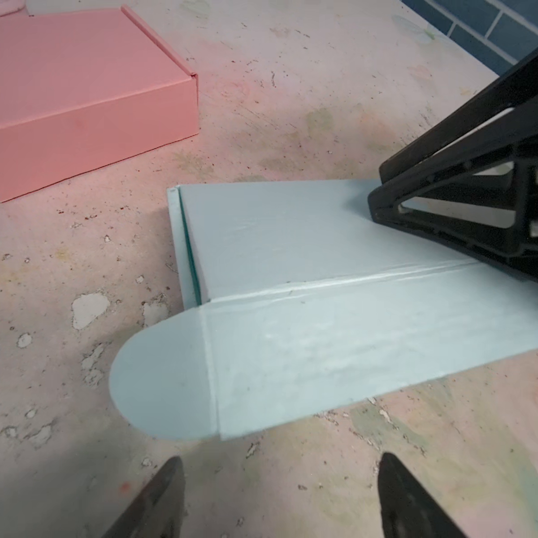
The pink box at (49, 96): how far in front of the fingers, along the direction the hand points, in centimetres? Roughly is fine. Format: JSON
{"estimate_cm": 16}
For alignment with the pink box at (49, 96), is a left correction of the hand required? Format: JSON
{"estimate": true}
